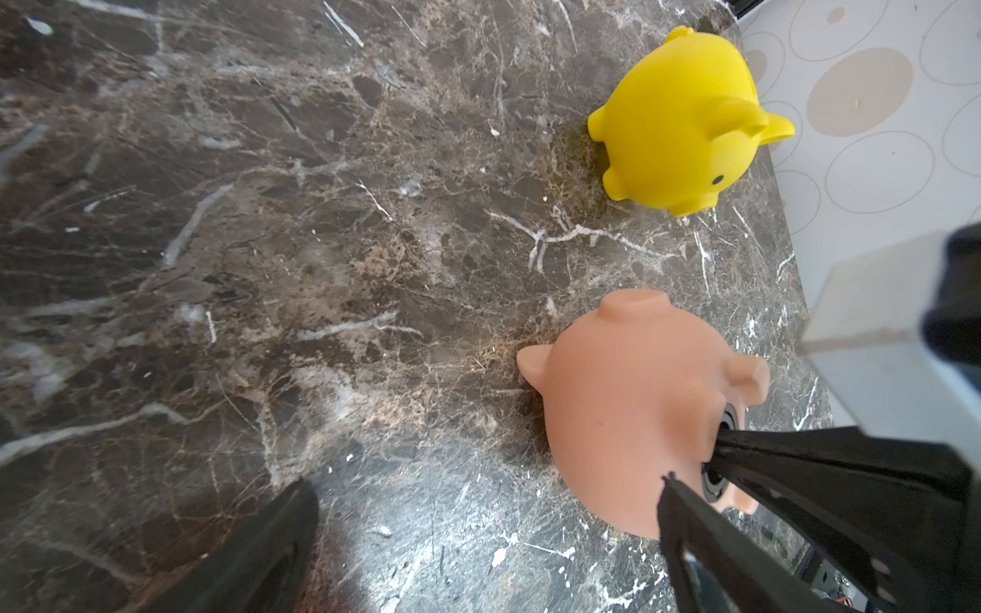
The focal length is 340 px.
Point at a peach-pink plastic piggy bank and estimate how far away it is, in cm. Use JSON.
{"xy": [641, 379], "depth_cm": 15.6}
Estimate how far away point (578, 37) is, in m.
0.309
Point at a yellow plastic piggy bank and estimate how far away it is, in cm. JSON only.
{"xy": [682, 124], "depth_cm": 23.4}
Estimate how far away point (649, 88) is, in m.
0.246
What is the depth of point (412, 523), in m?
0.175
